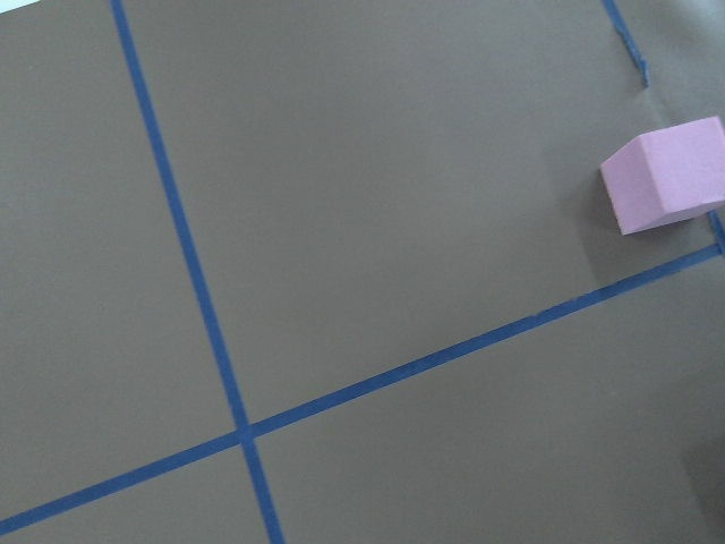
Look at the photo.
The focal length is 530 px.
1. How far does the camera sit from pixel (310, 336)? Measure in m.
0.395 m
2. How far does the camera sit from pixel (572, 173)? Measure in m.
0.420 m
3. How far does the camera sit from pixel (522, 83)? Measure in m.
0.433 m
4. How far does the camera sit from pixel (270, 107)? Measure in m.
0.425 m
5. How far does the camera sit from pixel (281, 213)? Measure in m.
0.410 m
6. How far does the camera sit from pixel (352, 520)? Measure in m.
0.373 m
